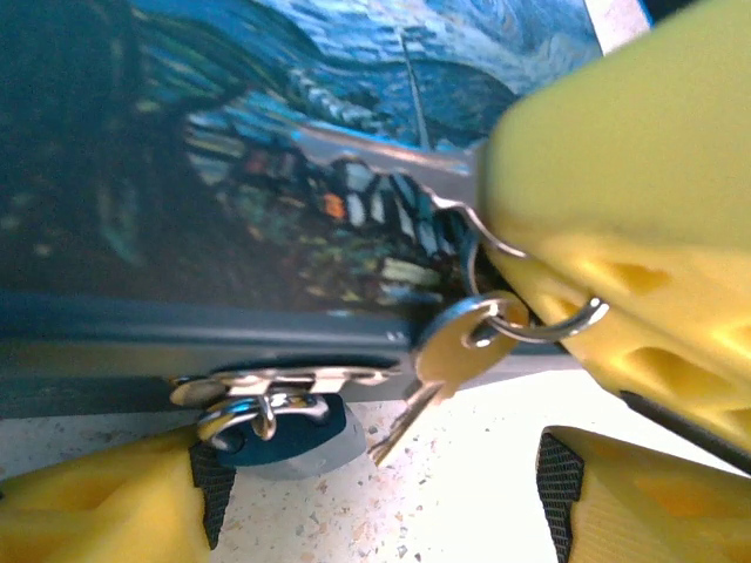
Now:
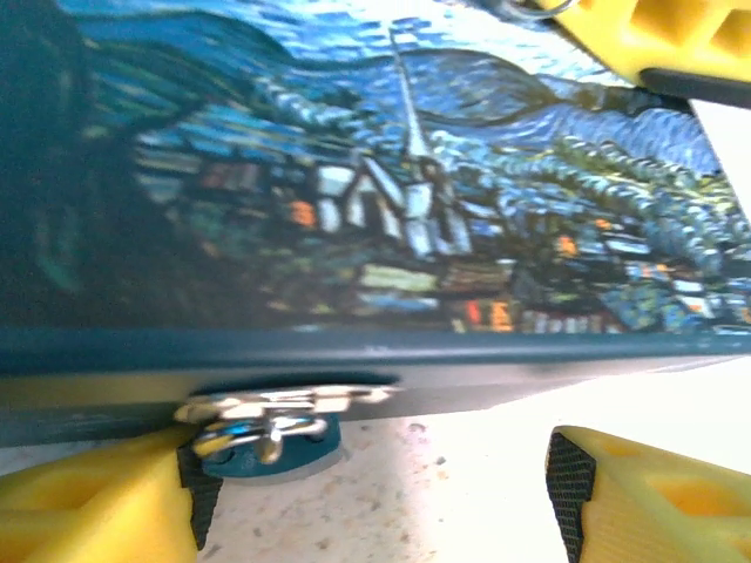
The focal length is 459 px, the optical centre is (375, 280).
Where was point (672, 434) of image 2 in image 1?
hidden
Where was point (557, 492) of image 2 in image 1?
on the gripper
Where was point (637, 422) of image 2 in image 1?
hidden
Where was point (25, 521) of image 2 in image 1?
on the gripper
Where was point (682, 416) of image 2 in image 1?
hidden
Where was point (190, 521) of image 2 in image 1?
on the gripper
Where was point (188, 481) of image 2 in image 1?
on the gripper
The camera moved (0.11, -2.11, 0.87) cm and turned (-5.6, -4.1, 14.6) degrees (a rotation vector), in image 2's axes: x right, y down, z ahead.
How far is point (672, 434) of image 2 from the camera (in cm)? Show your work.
Same point in image 1: hidden, so can't triangulate
Estimated depth ≈ 16.4 cm
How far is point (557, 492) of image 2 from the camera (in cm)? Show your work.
Same point in image 1: it moves with the camera, so can't triangulate
Estimated depth ≈ 8.9 cm
